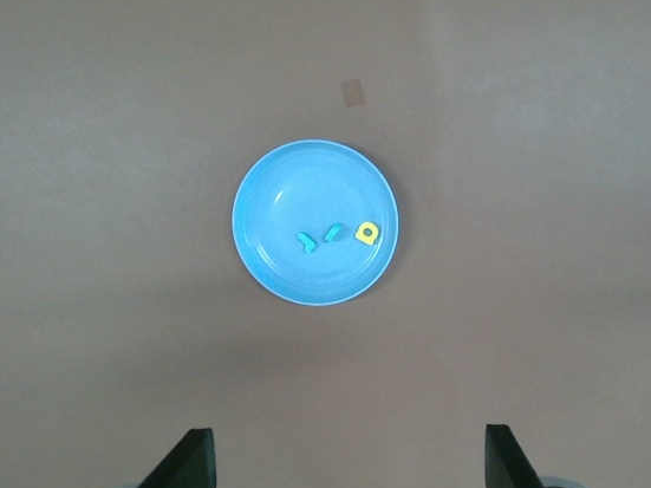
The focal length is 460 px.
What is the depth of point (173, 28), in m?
0.53
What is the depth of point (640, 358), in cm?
60.1
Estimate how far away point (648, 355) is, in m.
0.60
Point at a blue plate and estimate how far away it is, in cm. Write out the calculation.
Position in the image: (308, 187)
Edges: (256, 163), (374, 281)
Size in the image = sqrt((374 - 256)^2 + (281 - 163)^2) = 167 px
True size ≈ 19.7 cm
Distance from the camera = focal length * true size / size in the image = 460 * 19.7 / 167 = 54.3 cm
